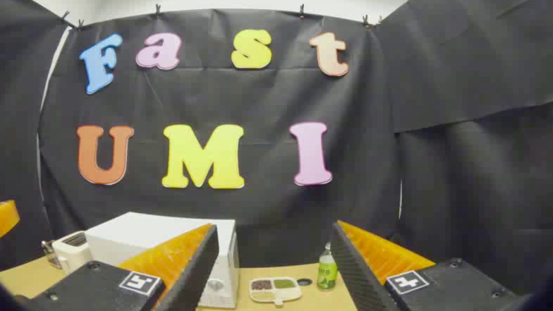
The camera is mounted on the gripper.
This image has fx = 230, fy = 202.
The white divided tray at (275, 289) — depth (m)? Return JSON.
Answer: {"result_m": 0.627}
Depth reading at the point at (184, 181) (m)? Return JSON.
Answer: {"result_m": 0.877}
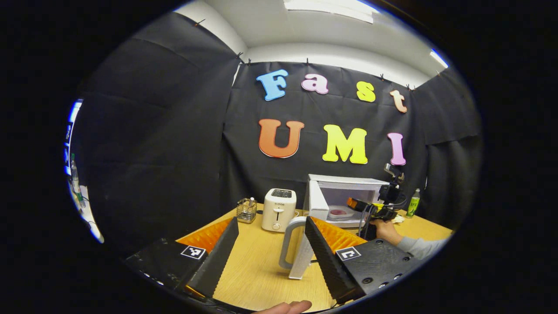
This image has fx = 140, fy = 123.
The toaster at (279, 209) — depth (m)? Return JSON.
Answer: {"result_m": 0.447}
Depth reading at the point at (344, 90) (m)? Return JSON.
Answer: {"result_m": 0.919}
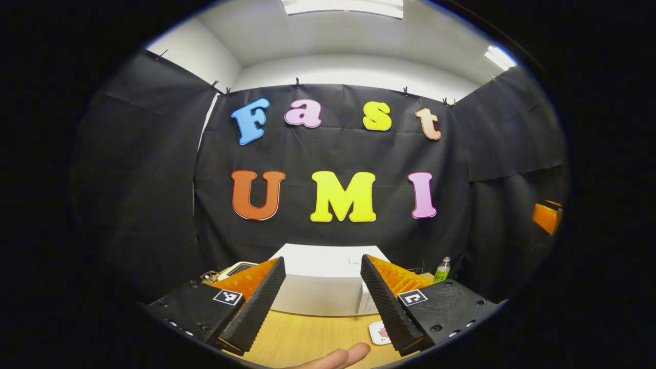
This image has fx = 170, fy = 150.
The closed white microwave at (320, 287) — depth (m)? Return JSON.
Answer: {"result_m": 0.372}
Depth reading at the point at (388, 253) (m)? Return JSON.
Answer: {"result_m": 0.777}
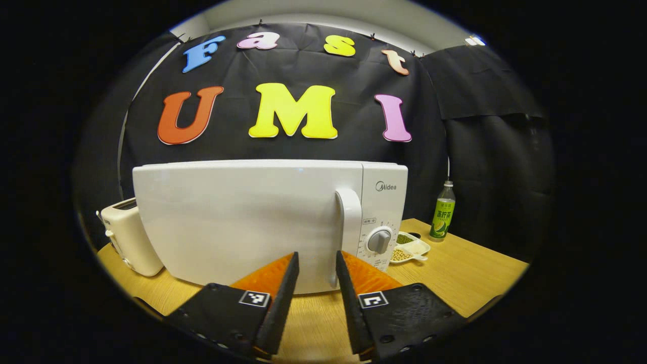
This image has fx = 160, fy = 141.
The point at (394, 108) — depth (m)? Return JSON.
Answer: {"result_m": 0.650}
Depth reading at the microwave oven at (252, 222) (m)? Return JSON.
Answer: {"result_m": 0.153}
